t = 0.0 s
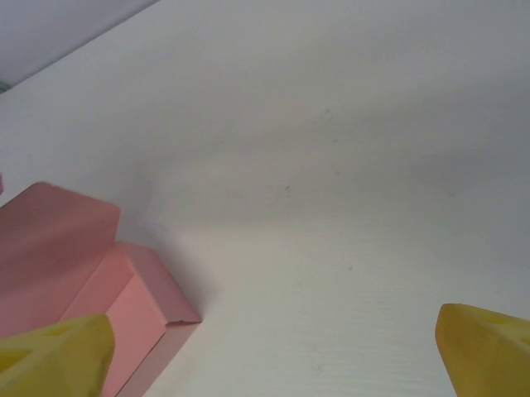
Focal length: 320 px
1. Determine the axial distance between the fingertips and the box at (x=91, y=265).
0.164 metres
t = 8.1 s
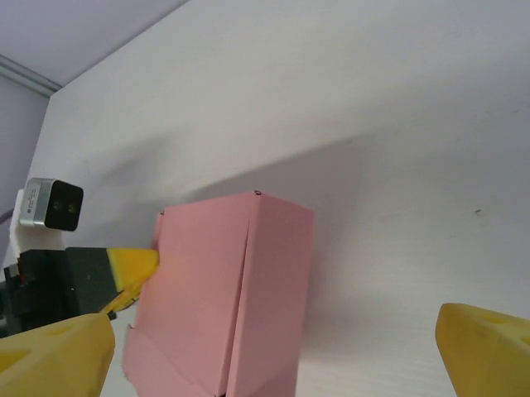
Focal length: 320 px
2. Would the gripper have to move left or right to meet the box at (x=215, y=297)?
left
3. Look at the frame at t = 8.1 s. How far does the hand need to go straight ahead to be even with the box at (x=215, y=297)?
0.056 metres
